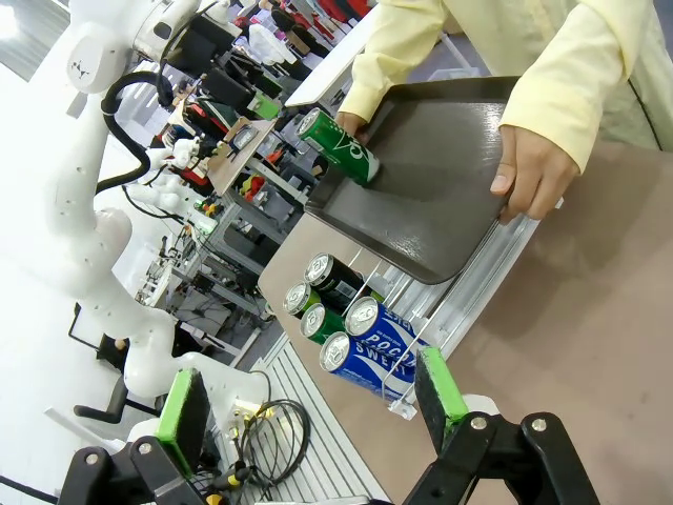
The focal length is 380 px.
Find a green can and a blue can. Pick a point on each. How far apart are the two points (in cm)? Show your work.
Green can: at (321, 321), depth ≈ 50.9 cm
Blue can: at (374, 326), depth ≈ 43.4 cm
Gap in the image plane ≈ 6.5 cm
Depth gap = 50.9 - 43.4 = 7.5 cm
Straight-line distance = √(gap in the image plane² + depth gap²) = √(6.5² + 7.5²) = 9.9 cm
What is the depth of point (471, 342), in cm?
48.1
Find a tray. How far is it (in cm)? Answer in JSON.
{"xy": [428, 209], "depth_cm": 46.9}
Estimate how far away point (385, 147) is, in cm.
61.9
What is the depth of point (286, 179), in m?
3.23
